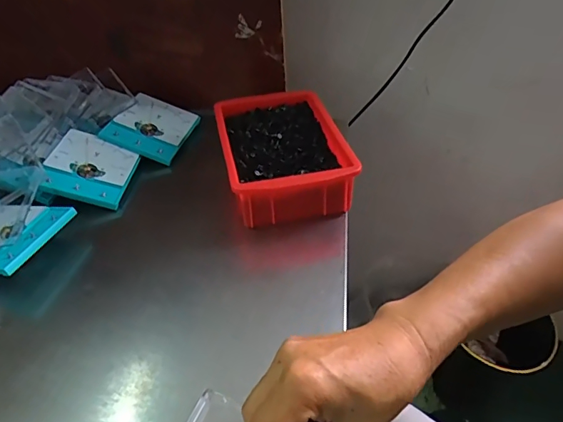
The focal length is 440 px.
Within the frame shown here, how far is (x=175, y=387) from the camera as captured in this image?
338mm

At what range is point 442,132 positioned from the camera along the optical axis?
82.7cm

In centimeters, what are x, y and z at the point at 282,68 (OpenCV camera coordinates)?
(0.1, -19.8, 61.1)

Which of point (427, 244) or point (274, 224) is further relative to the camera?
point (427, 244)

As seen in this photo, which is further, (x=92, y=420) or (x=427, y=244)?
(x=427, y=244)

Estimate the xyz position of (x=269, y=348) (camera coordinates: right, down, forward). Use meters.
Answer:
(-0.010, 0.115, 0.370)

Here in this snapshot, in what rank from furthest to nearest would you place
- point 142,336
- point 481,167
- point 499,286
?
point 481,167 → point 142,336 → point 499,286

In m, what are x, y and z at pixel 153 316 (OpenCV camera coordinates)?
(-0.112, 0.093, 0.389)

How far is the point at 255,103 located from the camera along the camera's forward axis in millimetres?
577

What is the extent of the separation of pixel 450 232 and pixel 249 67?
57.1 centimetres

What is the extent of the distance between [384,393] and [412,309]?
0.060 m

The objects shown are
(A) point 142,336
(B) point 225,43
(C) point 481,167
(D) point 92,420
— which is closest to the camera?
(D) point 92,420

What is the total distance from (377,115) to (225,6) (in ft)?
1.212

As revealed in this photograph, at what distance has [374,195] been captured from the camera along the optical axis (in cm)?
91.1

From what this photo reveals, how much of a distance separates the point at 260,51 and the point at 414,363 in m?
0.468

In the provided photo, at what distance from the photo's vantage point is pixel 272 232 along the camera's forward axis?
1.554 feet

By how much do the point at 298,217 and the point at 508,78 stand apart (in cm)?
50.8

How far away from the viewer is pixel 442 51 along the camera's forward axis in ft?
2.232

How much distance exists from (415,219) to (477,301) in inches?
25.96

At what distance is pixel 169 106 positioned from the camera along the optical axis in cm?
63.1

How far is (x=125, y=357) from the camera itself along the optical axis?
14.18 inches

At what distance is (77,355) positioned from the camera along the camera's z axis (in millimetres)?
364
